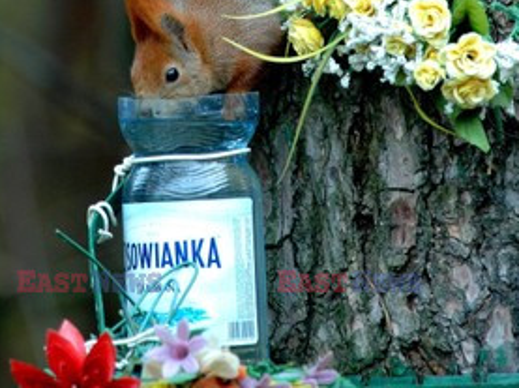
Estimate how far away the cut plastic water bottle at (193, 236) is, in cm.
498.7
